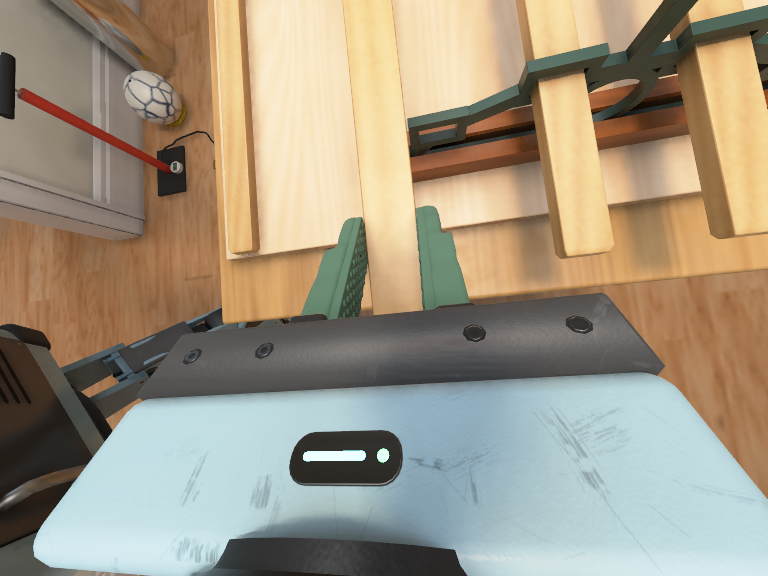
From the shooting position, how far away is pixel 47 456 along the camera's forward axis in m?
0.307

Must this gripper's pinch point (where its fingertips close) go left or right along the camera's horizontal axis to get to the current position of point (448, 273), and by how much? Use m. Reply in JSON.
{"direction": "right", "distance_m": 0.018}

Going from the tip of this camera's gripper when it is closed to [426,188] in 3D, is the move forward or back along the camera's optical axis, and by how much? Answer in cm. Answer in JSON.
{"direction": "forward", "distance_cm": 11.8}

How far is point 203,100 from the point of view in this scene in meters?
1.373

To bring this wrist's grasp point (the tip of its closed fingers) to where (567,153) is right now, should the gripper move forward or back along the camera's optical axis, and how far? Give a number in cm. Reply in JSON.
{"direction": "forward", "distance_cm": 2.3}

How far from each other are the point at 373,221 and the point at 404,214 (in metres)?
0.017

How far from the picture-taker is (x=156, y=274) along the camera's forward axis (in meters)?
1.351

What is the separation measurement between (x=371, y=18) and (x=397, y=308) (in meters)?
0.161

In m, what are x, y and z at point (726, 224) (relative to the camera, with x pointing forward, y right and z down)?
(0.158, 0.198, -0.037)

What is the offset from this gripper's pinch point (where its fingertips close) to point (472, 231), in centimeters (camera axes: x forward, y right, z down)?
(12.0, 8.3, -2.3)

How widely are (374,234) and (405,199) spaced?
2.4 cm

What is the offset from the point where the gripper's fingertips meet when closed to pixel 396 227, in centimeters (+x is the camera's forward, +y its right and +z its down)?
(-0.7, 0.2, 0.1)

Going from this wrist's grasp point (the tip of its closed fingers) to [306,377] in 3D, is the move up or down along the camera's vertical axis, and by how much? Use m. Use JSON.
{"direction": "down", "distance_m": 0.052}

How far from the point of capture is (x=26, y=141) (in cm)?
101.0

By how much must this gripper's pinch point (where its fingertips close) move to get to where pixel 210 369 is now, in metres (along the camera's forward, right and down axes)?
(-0.083, -0.047, 0.053)

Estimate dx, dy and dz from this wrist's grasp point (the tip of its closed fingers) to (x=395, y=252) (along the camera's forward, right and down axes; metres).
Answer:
(-0.008, 0.002, 0.014)

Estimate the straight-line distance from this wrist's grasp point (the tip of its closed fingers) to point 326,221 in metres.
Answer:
0.153

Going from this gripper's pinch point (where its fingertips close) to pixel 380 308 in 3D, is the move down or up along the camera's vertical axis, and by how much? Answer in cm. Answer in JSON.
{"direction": "down", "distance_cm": 4.3}

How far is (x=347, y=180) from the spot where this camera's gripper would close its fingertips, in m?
0.161

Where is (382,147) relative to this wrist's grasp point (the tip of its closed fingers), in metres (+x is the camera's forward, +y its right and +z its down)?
(-0.003, -0.005, -0.043)
